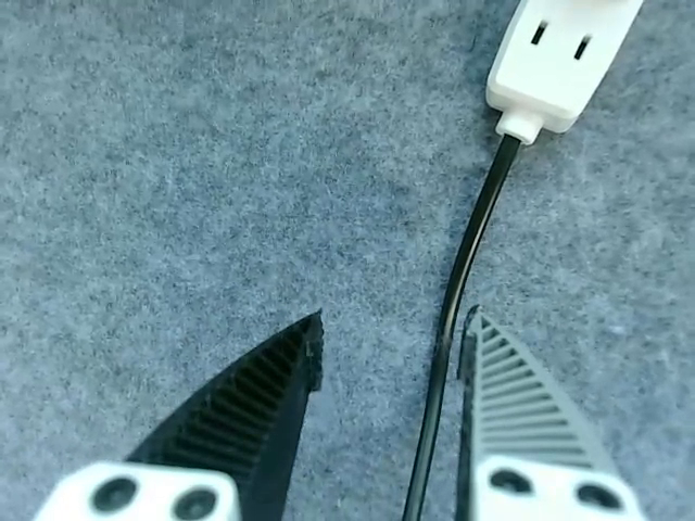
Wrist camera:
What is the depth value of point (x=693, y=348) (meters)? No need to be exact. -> 0.15 meters
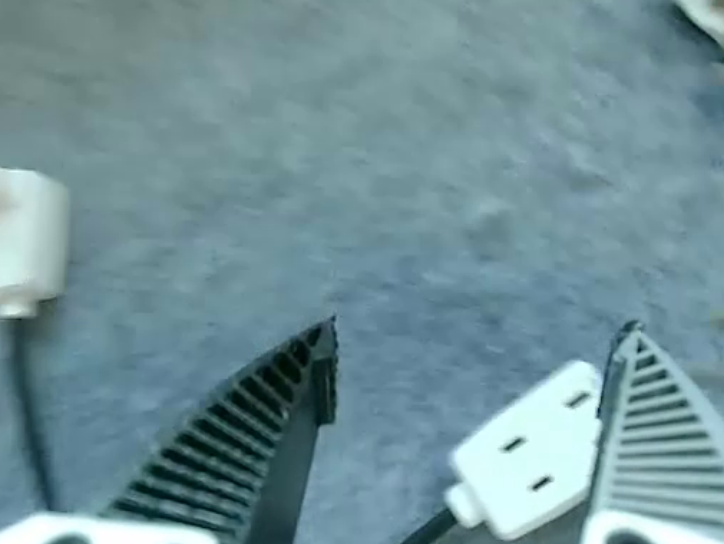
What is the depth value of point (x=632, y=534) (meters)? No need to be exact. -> 0.08 meters
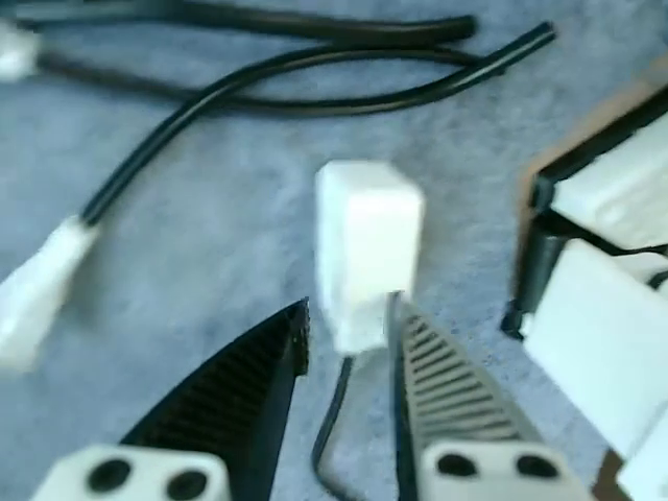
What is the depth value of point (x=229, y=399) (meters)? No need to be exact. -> 0.10 meters
